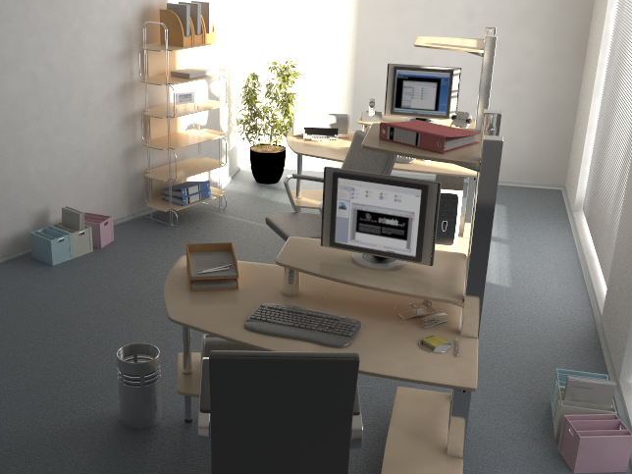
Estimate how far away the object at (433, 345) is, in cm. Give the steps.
Edges: (423, 338), (448, 351)
True span ≈ 11.5 cm
Apparent span = √((448 - 423)² + (351 - 338)²) = 28 px
Focal length ≈ 870 px
Depth = focal length · true span / apparent span = 870 · 11.5 / 28 = 357.3 cm
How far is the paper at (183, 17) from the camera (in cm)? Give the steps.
Edges: (182, 2), (185, 36)
True span ≈ 26.5 cm
Apparent span = √((185 - 182)² + (36 - 2)²) = 34 px
Depth = focal length · true span / apparent span = 870 · 26.5 / 34 = 678.1 cm
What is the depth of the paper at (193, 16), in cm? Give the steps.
Edges: (185, 2), (201, 34)
True span ≈ 28.0 cm
Apparent span = √((201 - 185)² + (34 - 2)²) = 36 px
Depth = focal length · true span / apparent span = 870 · 28.0 / 36 = 676.7 cm
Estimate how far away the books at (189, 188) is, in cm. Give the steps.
Edges: (161, 190), (210, 186)
True span ≈ 40.0 cm
Apparent span = √((210 - 161)² + (190 - 186)²) = 49 px
Depth = focal length · true span / apparent span = 870 · 40.0 / 49 = 710.2 cm
